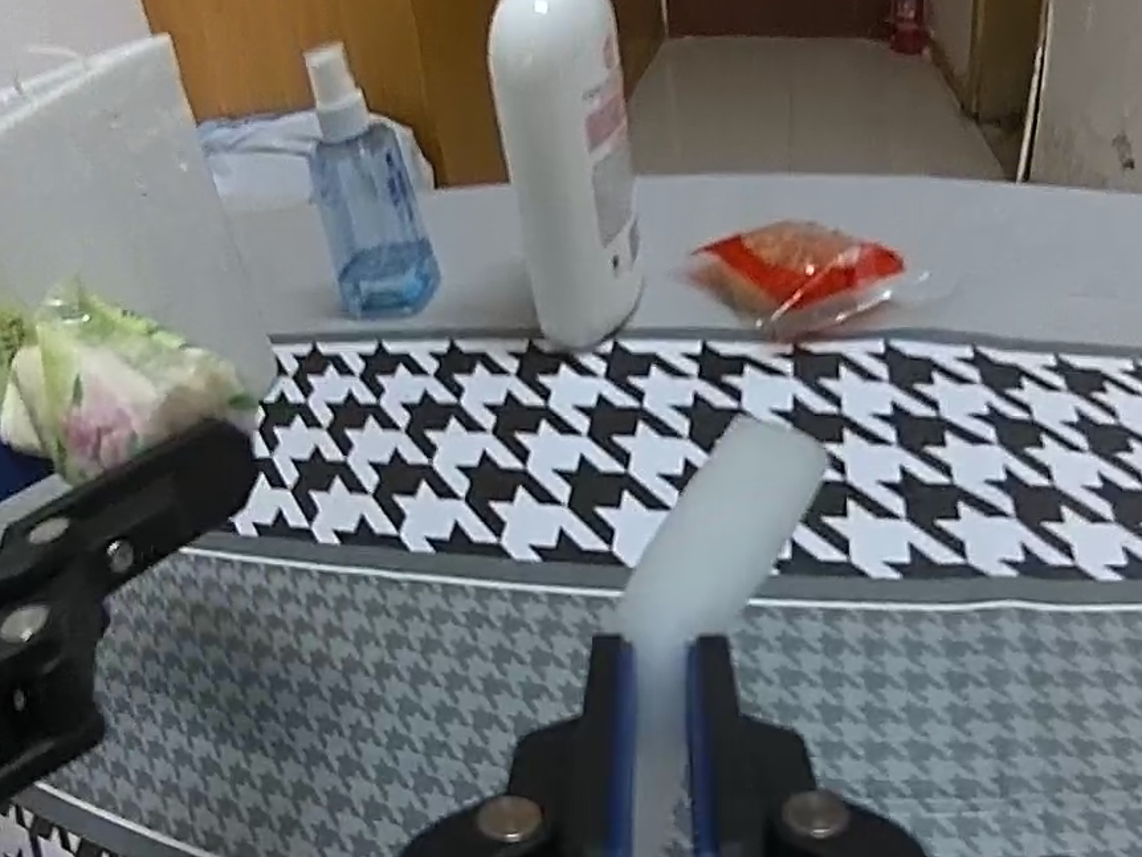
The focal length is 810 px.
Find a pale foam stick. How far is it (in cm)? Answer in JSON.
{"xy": [718, 542], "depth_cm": 13.2}
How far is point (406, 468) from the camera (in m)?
0.285
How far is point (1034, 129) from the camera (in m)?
1.816
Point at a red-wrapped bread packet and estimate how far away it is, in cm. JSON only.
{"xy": [799, 278], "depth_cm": 31.3}
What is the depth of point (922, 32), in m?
3.068
